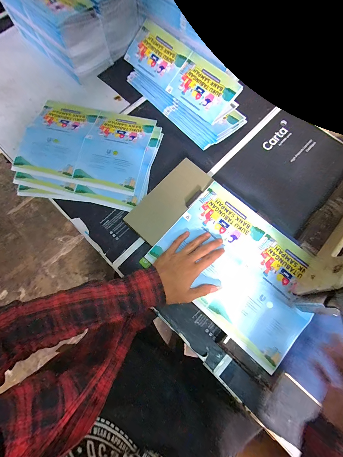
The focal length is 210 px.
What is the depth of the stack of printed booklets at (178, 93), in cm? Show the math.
Edge pixels: (134, 38), (237, 130)
Actual size ≈ 35.1 cm
Apparent size = √((237 − 134)² + (130 − 38)²) = 138 px
Depth = focal length × actual size / apparent size = 210 × 35.1 / 138 = 53.4 cm
